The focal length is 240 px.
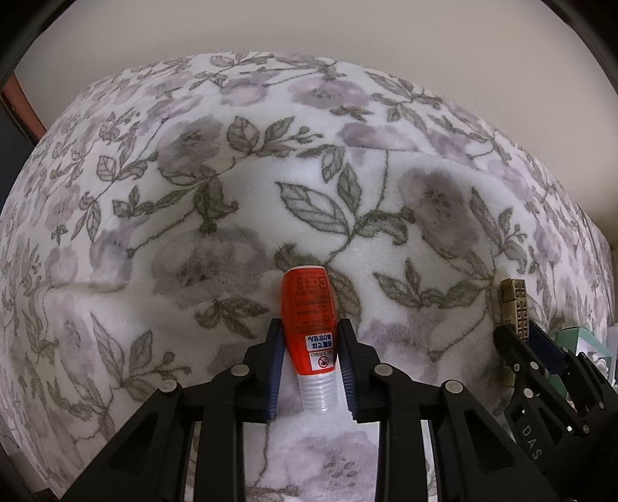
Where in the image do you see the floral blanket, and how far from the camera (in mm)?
[193, 174], 153 mm

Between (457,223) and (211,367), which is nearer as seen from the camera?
(211,367)

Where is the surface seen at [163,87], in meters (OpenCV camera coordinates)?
(-0.183, -0.225, 0.195)

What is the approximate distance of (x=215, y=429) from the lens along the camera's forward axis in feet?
0.158

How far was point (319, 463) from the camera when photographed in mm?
103

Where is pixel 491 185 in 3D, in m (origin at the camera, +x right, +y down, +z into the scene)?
(0.169, -0.074, 0.162)

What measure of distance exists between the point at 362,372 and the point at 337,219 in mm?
96

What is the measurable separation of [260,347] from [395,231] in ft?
0.356

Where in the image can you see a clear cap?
(318, 392)

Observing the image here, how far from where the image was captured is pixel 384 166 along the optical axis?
0.510 ft

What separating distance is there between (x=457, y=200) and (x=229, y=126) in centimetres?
19.6

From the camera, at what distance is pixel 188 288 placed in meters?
0.128

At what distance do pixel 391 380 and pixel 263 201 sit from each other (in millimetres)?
125

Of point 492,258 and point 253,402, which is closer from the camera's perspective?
point 253,402

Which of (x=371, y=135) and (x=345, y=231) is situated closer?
(x=345, y=231)

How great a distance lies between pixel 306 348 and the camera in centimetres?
10.4

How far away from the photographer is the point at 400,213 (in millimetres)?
150

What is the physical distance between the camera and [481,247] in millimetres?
147

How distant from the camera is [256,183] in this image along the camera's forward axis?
0.493 ft
